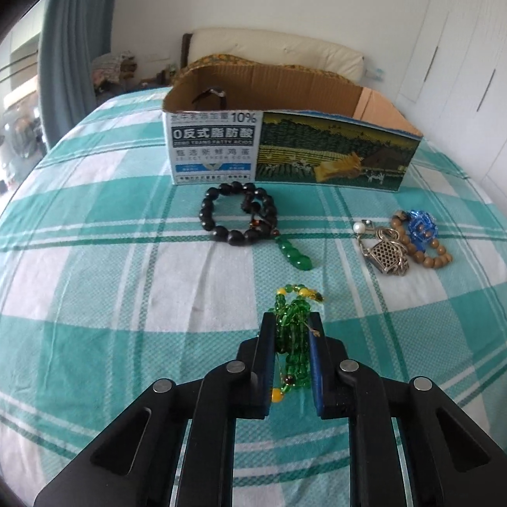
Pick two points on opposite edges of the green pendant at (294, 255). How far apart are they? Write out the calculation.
Physical span ≈ 3.8 cm
Edge pixels: (274, 239), (311, 269)
Apparent span = sqrt((311 - 274)^2 + (269 - 239)^2) = 48 px
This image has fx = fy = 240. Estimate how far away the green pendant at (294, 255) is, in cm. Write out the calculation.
Distance = focal length * physical span / apparent span = 240 * 3.8 / 48 = 19.0 cm
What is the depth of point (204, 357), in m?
0.13
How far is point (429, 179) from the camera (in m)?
0.34
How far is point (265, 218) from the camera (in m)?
0.19
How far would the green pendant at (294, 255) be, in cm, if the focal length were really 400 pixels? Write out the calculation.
Distance = focal length * physical span / apparent span = 400 * 3.8 / 48 = 31.7 cm
